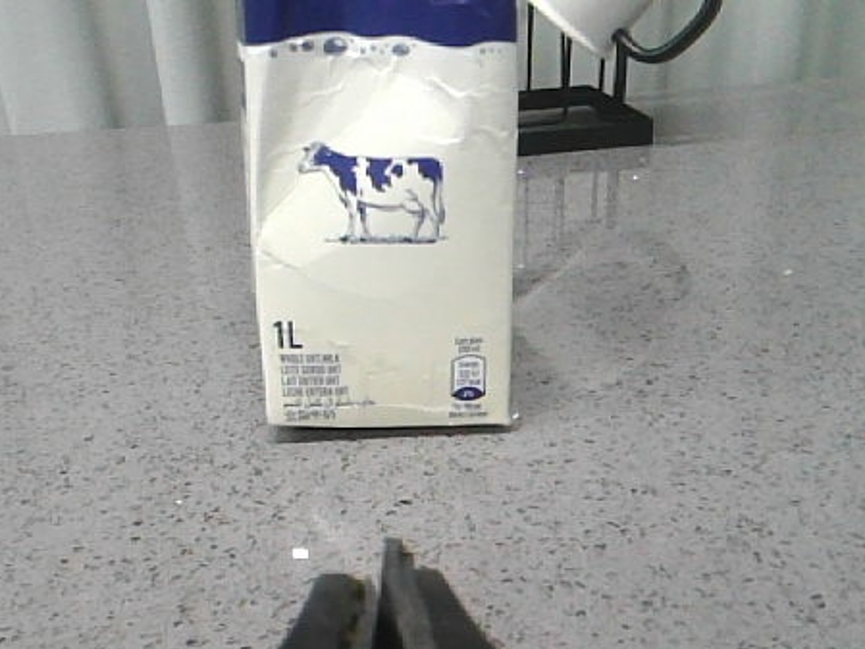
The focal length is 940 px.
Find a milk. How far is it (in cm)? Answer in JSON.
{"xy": [378, 104], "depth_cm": 24.4}
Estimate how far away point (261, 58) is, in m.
0.24
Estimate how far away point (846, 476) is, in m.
0.26
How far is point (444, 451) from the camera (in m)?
0.28
